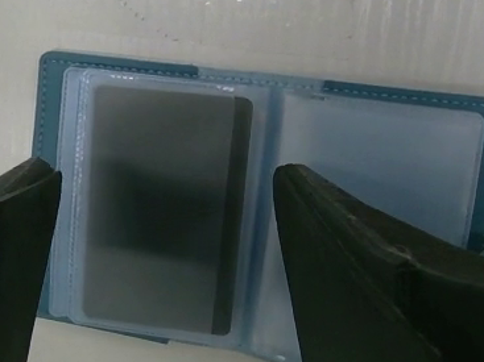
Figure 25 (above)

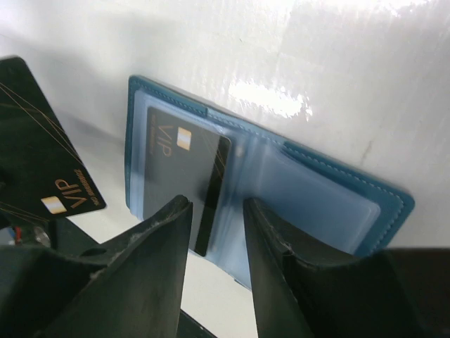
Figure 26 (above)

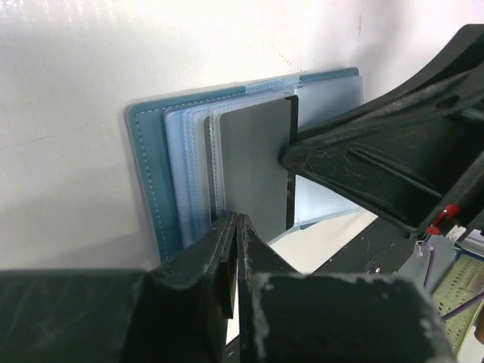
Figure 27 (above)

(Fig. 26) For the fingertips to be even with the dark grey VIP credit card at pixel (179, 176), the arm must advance 0.8 inches.
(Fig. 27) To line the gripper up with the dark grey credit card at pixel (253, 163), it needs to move 0.3 inches right.
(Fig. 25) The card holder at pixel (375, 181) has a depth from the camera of 6.8 inches.
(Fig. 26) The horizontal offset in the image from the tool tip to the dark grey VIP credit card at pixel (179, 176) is 0.9 inches left.
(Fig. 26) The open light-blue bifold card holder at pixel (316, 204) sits 2.0 inches from the gripper's fingertips.
